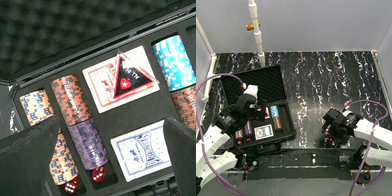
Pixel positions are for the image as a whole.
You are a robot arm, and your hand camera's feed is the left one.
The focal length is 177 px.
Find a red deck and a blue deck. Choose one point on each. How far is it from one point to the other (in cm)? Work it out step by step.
Red deck: pixel (101, 84), depth ≈ 24.5 cm
Blue deck: pixel (143, 148), depth ≈ 24.8 cm
Difference in the image plane ≈ 10.9 cm
Depth difference = 24.8 - 24.5 = 0.3 cm
Distance = √(difference in the image plane² + depth difference²) = √(10.9² + 0.3²) = 10.9 cm
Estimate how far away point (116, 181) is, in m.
0.26
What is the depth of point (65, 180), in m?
0.25
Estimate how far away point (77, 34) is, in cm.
24.5
